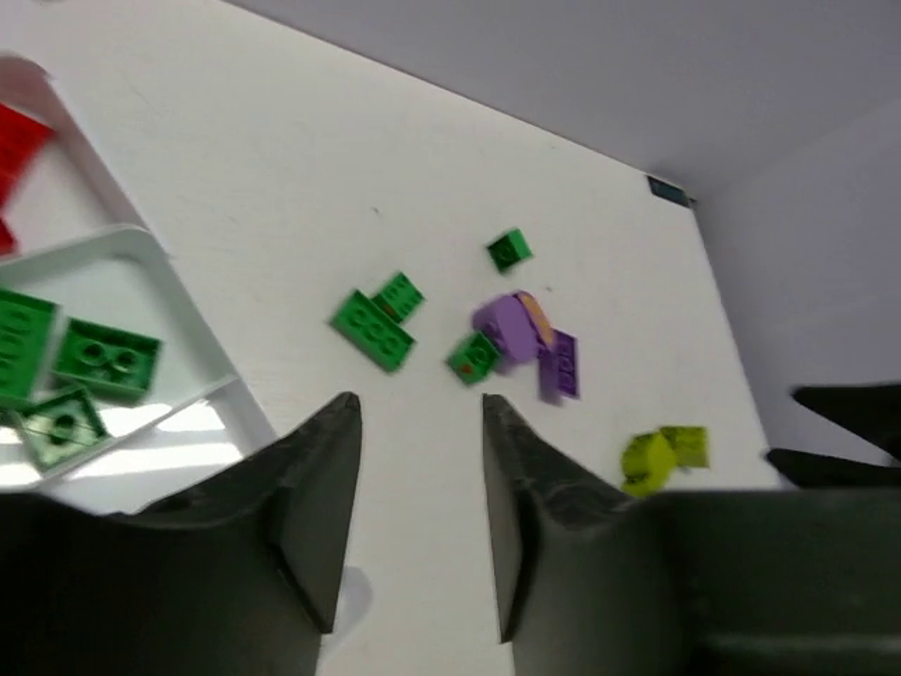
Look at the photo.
Q1. Supposing the image were spun a quarter turn twice, would the green square studded brick at (508, 249) lie to the left or right of the green lego at (358, 320)?
A1. left

Q2. To push the green lego at (358, 320) away from the green square studded brick at (508, 249), should I put my hand on the right or left side of the green lego at (358, 320), as seen from the camera?
A2. right

